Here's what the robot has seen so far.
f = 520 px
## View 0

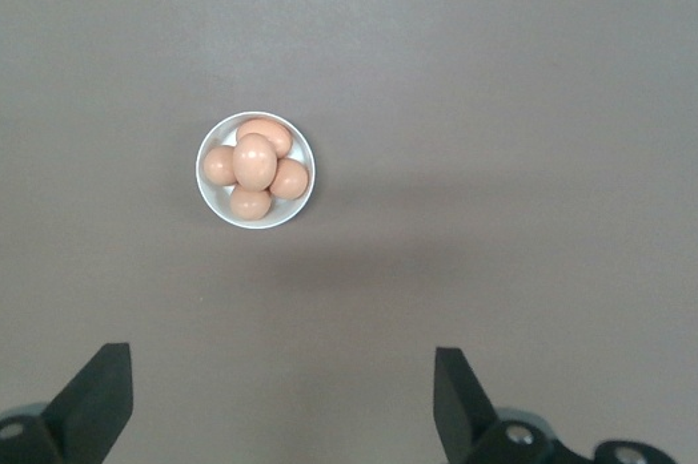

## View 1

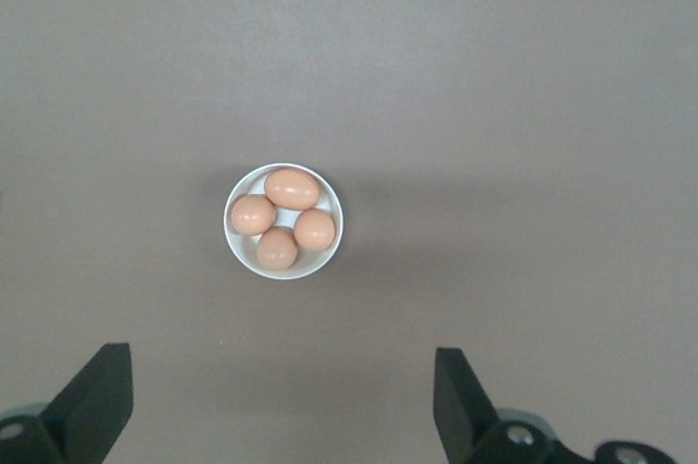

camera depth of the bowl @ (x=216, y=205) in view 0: 531 mm.
